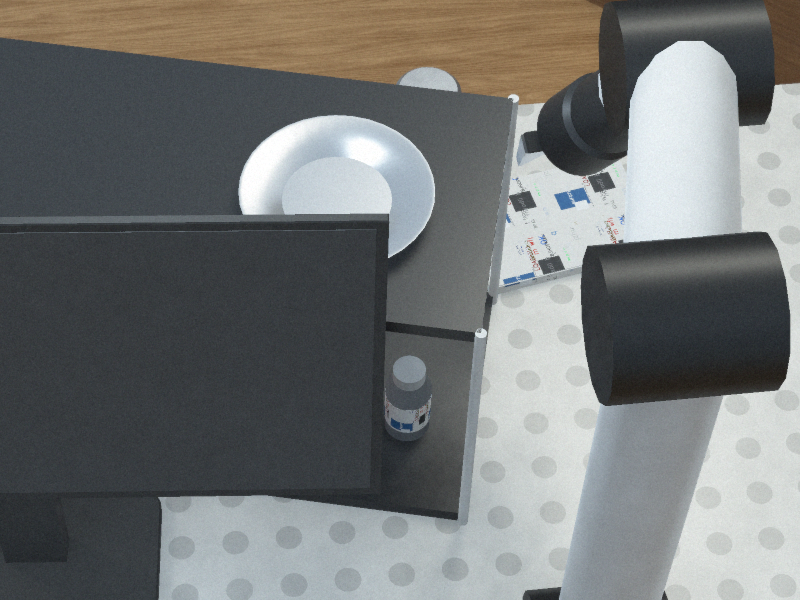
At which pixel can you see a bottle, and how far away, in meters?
[407, 399], 1.918 meters

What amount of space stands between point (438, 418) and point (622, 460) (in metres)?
0.56

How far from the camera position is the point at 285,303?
1561 mm

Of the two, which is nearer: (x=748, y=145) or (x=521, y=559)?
(x=521, y=559)

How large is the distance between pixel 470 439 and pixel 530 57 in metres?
1.64

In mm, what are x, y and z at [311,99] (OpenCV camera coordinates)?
(-77, -174, 1831)

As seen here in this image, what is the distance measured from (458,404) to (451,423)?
0.074 feet

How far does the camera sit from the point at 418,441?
77.62 inches

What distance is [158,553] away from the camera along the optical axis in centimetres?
190.1

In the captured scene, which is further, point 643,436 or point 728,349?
point 643,436

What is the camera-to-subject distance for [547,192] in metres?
2.15

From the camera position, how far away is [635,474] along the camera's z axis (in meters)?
1.44

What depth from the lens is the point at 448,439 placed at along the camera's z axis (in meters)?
1.97

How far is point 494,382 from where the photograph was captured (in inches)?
79.87

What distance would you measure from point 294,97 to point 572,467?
0.44m

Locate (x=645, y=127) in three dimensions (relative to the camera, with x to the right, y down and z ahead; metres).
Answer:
(0.172, -0.121, 1.481)

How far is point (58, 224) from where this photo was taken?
1477mm
